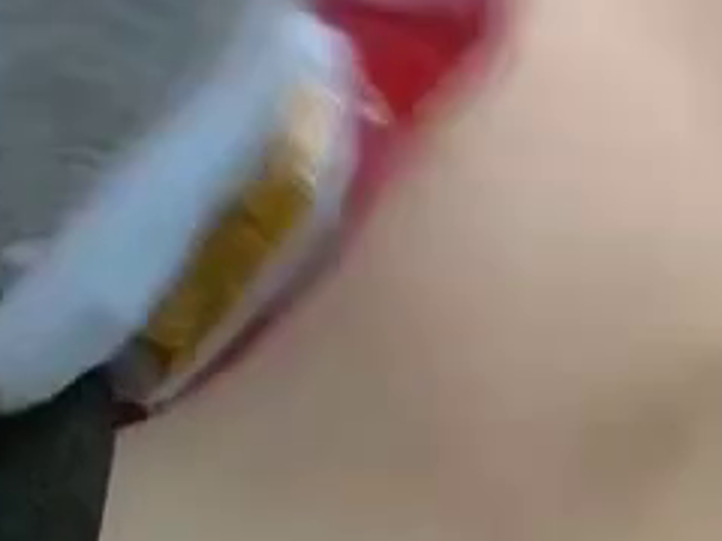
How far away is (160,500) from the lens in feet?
0.370

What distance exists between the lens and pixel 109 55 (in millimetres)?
90

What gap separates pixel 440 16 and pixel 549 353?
41mm

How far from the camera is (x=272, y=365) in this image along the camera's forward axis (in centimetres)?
11.2

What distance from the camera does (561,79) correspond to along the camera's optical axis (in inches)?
4.37

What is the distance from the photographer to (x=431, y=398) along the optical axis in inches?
4.49

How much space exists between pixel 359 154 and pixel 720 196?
0.044 metres

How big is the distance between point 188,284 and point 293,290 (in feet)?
0.044

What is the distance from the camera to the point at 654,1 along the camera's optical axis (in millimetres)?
111

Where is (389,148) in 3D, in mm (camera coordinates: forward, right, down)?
(108, 3, -14)

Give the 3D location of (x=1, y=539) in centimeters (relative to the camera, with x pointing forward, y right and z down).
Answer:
(7.6, -2.8, 2.1)

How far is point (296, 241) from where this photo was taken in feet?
0.336

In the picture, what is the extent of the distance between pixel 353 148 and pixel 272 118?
0.43 inches

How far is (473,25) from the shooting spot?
4.26 inches

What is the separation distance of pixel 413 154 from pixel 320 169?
1.5cm

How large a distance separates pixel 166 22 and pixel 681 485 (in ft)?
0.261

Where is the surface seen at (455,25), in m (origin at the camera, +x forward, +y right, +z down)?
(0.107, 0.010, -0.027)

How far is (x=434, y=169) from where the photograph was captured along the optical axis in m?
0.111
